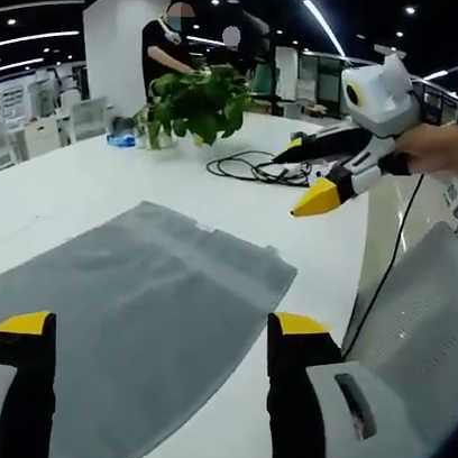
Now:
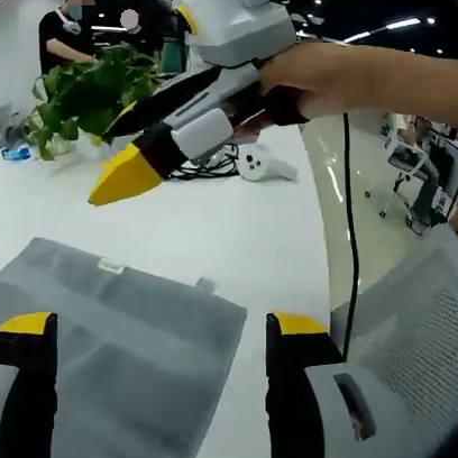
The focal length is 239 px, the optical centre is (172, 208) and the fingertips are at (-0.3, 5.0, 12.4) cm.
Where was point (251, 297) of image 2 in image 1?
[303, 264]
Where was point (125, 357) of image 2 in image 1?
[206, 282]
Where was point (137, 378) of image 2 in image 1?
[212, 297]
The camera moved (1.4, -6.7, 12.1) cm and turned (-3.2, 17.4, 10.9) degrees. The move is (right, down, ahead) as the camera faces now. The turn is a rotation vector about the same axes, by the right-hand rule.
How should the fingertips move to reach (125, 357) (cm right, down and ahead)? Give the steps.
In image 1: (206, 282)
Lens distortion: too large to triangulate
Depth by eye ≈ 20.1 cm
Right of the camera ≈ -4.8 cm
Down from the camera ≈ 14.9 cm
Offset = (right, down, depth) - fingertips = (-4.8, 14.9, 20.1) - (-0.3, 5.0, 12.4) = (-4.5, 9.9, 7.7) cm
Between the fingers? no
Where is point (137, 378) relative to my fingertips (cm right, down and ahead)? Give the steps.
In image 1: (212, 297)
Lens distortion: too large to triangulate
Depth by eye ≈ 18.1 cm
Right of the camera ≈ -3.3 cm
Down from the camera ≈ 16.1 cm
Offset = (right, down, depth) - fingertips = (-3.3, 16.1, 18.1) - (-0.3, 5.0, 12.4) = (-3.0, 11.1, 5.7) cm
Between the fingers? no
